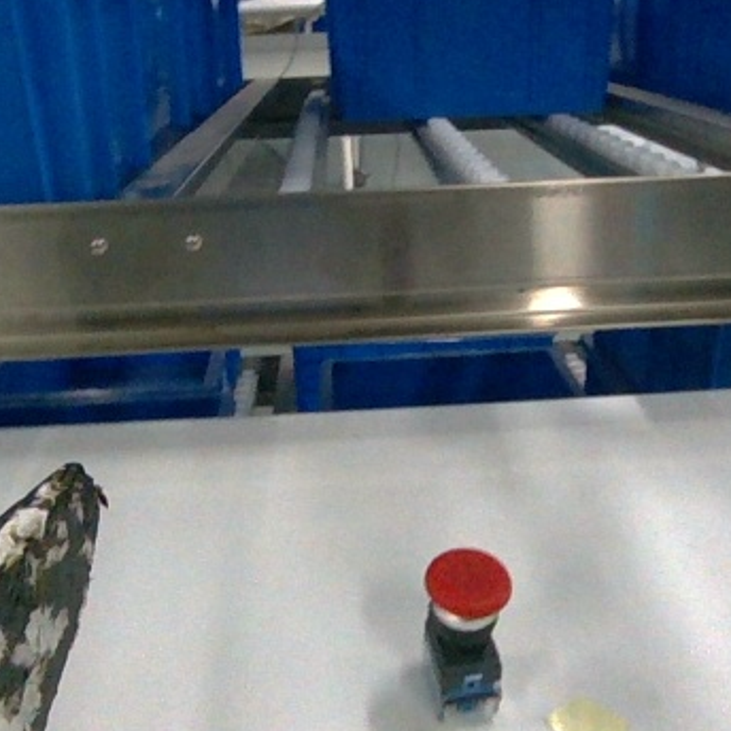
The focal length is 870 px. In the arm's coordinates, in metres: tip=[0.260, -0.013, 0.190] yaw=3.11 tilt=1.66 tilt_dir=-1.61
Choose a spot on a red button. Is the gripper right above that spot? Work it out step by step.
Red button: pixel (468, 627)
Spot straight below the gripper: below the picture
Error right in the picture: about 0.024 m
Error up in the picture: about 0.186 m
Picture right, in the arm's axes = (cos(yaw), sin(yaw)) = (cos(3.11), sin(3.11)) = (-1.000, 0.032)
Picture up, in the arm's axes = (-sin(yaw), cos(yaw)) = (-0.032, -1.000)
Move = error right * picture right + error up * picture up = 0.024 * (-1.000, 0.032) + 0.186 * (-0.032, -1.000) = (-0.030, -0.185) m
Goal = tip + move = (0.260, -0.013) + (-0.030, -0.185) = (0.230, -0.198) m
Distance to move = sqrt((-0.030)^2 + (-0.185)^2) = 0.187 m
Lined up (within 0.02 m)? 0.187 >= 0.02, so no
